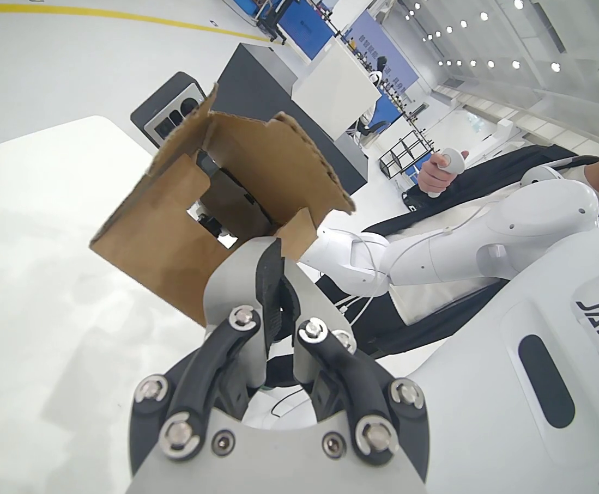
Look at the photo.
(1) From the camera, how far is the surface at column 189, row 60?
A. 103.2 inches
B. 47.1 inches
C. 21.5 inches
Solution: A
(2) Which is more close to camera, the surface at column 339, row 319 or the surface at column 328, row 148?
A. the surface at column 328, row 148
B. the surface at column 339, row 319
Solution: B
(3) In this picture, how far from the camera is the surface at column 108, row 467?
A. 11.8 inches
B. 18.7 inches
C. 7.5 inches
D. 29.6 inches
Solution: A
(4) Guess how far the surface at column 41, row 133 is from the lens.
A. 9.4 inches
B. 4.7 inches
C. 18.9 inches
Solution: C
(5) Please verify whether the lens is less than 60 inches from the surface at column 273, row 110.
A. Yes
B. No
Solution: A
